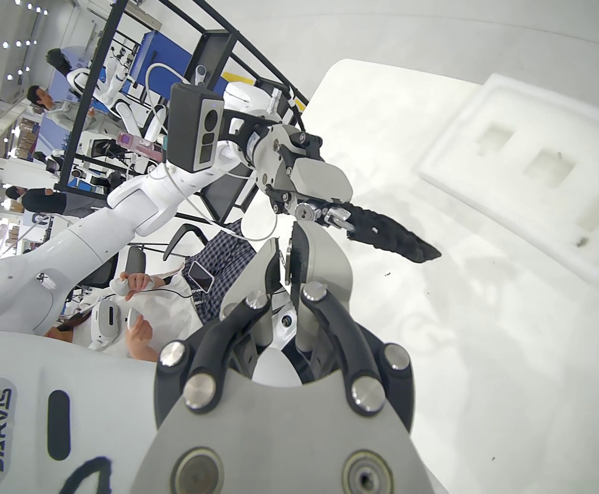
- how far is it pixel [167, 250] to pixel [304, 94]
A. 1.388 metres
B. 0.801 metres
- A
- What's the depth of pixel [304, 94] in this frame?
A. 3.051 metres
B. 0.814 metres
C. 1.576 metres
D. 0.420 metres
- C
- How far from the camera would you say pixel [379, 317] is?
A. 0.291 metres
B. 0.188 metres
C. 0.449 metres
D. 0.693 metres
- C
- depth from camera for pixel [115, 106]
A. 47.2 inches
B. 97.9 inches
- B
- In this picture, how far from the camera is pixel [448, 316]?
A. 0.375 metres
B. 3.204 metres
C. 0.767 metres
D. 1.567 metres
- A
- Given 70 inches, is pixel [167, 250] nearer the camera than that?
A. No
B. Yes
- B
